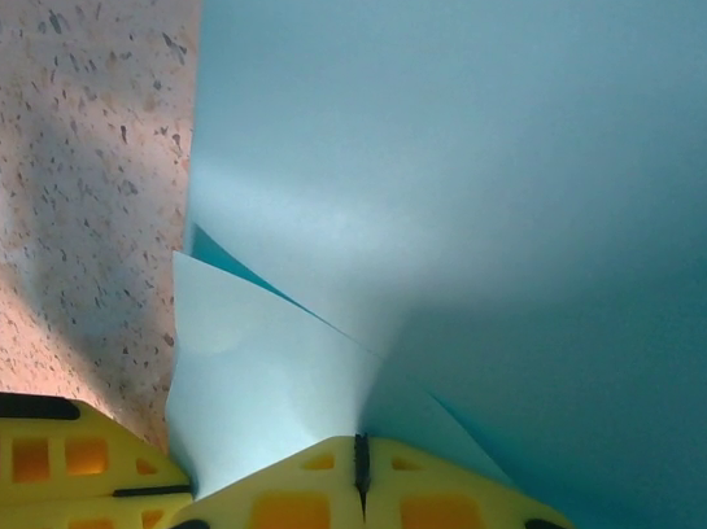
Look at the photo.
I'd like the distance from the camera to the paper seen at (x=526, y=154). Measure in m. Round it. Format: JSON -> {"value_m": 0.06}
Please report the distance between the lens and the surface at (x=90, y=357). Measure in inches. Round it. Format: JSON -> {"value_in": 6}
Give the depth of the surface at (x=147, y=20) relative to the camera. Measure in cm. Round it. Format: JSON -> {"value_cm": 9}
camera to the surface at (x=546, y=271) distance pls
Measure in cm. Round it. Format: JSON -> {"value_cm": 6}
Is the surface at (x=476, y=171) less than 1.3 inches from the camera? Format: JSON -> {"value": false}
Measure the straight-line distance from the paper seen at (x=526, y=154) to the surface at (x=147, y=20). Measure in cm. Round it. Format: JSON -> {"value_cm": 7}
